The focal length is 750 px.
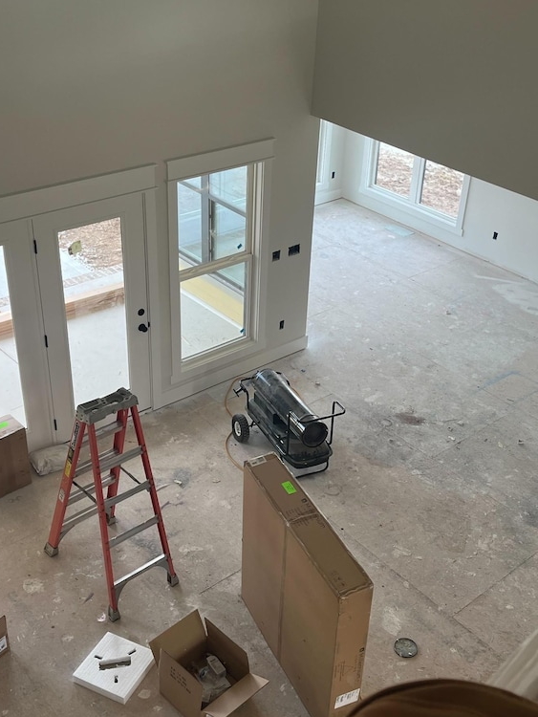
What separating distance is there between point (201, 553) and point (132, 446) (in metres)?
1.23

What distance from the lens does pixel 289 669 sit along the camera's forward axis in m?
4.29

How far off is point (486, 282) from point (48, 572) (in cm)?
614

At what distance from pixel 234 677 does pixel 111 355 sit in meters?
2.78

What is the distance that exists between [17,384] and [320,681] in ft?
10.7

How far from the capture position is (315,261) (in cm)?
926

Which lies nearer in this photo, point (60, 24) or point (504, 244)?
point (60, 24)

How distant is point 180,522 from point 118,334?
158 cm

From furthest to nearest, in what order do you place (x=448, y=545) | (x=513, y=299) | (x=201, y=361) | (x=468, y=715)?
(x=513, y=299)
(x=201, y=361)
(x=448, y=545)
(x=468, y=715)

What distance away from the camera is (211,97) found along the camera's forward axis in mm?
5569

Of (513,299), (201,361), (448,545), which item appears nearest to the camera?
(448,545)

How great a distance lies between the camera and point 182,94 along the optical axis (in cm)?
540

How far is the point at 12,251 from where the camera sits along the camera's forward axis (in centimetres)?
503

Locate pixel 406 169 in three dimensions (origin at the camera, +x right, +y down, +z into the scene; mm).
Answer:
(1905, -2612, 10375)

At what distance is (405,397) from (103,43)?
3.85 m

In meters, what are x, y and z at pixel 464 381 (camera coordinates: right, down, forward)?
(1.84, 0.22, 7.07)

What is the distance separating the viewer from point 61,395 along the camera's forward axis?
19.1 feet

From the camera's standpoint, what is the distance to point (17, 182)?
192 inches

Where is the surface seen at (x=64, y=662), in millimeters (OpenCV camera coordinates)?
(-1168, 1738, 4351)

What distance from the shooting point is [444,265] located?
9.34 metres

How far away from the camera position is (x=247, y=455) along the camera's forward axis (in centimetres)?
602

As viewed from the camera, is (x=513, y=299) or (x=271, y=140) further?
(x=513, y=299)

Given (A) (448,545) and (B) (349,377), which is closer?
(A) (448,545)
